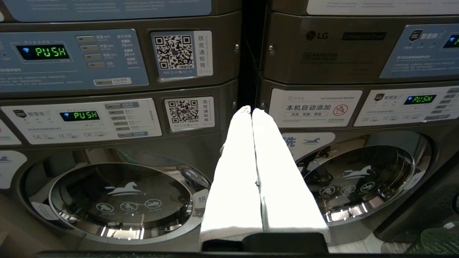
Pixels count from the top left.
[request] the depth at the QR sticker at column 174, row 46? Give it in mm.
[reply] 404 millimeters
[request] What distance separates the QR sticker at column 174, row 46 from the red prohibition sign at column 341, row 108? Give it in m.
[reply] 0.388 meters
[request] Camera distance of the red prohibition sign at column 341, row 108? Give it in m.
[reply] 0.533 meters
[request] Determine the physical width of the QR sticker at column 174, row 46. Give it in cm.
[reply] 6.3 centimeters
